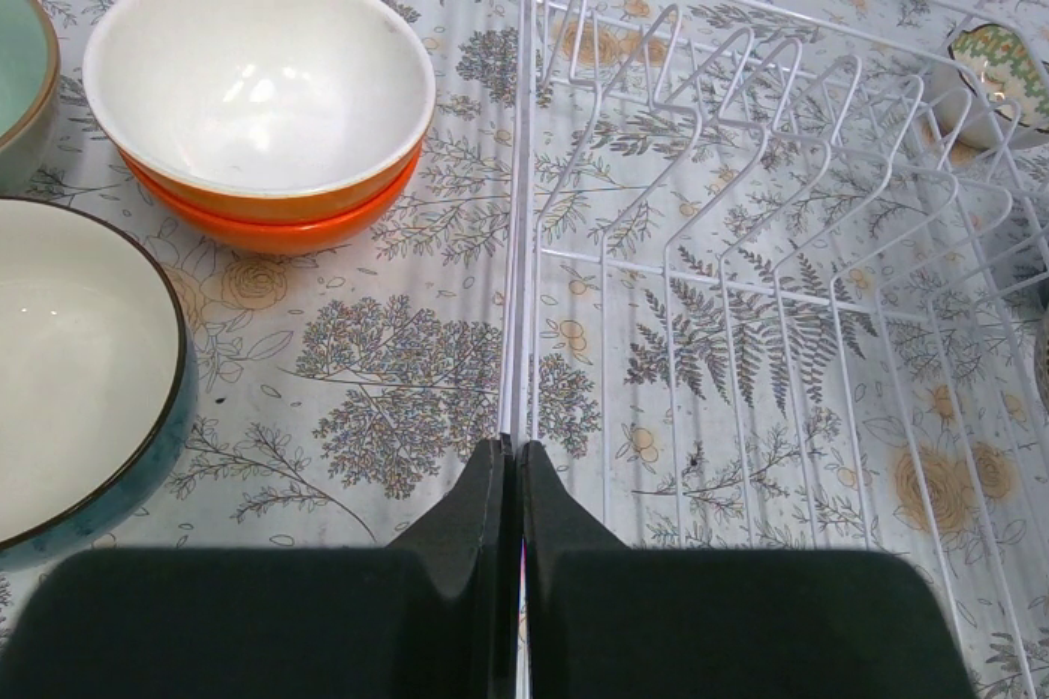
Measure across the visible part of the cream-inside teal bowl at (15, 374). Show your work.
True size ≈ 10.9 cm
Opposite edges: (41, 202), (41, 562)
Apparent size = 562 − 202 = 360 px
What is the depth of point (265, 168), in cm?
27.0
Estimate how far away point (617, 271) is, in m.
0.33
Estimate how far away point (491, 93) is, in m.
0.35
